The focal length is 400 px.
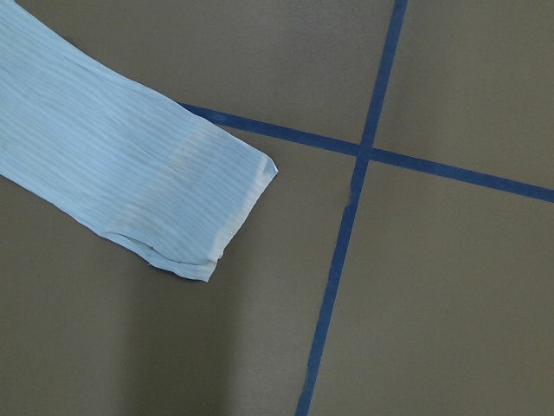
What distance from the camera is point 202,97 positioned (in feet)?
1.074

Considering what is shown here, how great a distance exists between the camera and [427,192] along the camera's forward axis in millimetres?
327

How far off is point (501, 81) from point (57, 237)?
385mm

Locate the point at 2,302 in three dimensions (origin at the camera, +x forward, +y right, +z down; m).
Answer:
(0.329, -0.228, 0.079)

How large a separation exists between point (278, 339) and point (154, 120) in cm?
20.6

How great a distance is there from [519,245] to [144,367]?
0.324 m

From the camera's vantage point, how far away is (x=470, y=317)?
328 mm

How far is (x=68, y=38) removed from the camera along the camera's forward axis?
0.328 m

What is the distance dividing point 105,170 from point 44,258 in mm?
89

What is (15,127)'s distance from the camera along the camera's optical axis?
32.6cm

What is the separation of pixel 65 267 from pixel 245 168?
0.556ft

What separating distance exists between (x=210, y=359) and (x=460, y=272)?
0.713 feet

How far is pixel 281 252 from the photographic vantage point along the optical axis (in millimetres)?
329

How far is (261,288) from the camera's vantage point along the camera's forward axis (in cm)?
32.9

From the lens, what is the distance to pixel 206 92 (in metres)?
0.327

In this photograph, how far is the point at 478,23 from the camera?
325 millimetres

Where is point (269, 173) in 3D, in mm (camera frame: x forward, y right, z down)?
(324, -7, -27)

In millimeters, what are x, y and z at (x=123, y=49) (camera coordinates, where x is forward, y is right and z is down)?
(327, -127, -128)
